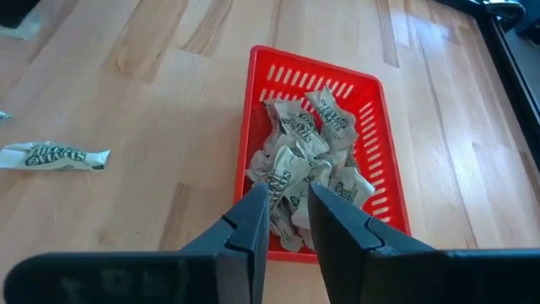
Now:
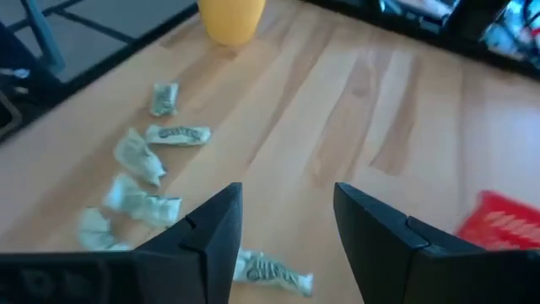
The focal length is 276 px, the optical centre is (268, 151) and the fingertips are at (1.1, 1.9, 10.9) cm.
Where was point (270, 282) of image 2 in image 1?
[52, 164]
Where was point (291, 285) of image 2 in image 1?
[78, 161]
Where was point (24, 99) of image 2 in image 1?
out of view
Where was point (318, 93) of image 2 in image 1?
out of view
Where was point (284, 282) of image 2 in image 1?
[69, 160]
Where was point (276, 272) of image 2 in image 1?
[60, 153]
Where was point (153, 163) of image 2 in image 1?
out of view
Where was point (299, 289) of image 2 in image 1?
[87, 163]
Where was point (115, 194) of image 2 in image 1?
out of view
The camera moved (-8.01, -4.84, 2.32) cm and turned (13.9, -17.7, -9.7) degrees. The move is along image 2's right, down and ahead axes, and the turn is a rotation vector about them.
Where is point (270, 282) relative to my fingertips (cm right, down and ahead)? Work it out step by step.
Same point in image 1: (52, 164)
Lens distortion: small
With the camera's turn undone = (52, 164) rotated by (-13.9, 17.7, 9.7) degrees = (158, 200)
Disparity in x = 158 − 270 = -112 px
Pixels from centre = 158 − 268 = -110 px
Depth = (focal length × move right − pixels from centre × move ahead) / disparity = (276 × (-8.01) − (-110) × 2.32) / (-112) = (-2210.76 − (-255.2)) / (-112) = -1955.56 / (-112) = 17.5 cm
Right of the camera = (x − centre x) × depth / focal length = (270 − 268) × 17.5 / 276 = 0.1 cm
Down from the camera = (y − centre y) × depth / focal length = (282 − 151) × 17.5 / 276 = 8.3 cm
Offset = (right, down, depth) − fingertips = (0.1, 8.3, 17.5) − (1.1, 1.9, 10.9) = (-1.0, 6.4, 6.6) cm
If I closed now, would that point be between the fingertips? no
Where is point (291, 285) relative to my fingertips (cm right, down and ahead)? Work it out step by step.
Same point in image 1: (78, 161)
Lens distortion: small
With the camera's turn undone = (78, 161) rotated by (-13.9, 17.7, 9.7) degrees = (177, 202)
Disparity in x = 177 − 291 = -114 px
Pixels from centre = 177 − 268 = -91 px
Depth = (focal length × move right − pixels from centre × move ahead) / disparity = (276 × (-8.01) − (-91) × 2.32) / (-114) = (-2210.76 − (-211.12)) / (-114) = -1999.64 / (-114) = 17.5 cm
Right of the camera = (x − centre x) × depth / focal length = (291 − 268) × 17.5 / 276 = 1.5 cm
Down from the camera = (y − centre y) × depth / focal length = (285 − 151) × 17.5 / 276 = 8.5 cm
Offset = (right, down, depth) − fingertips = (1.5, 8.5, 17.5) − (1.1, 1.9, 10.9) = (0.4, 6.6, 6.6) cm
If I closed now, would that point be between the fingertips? no
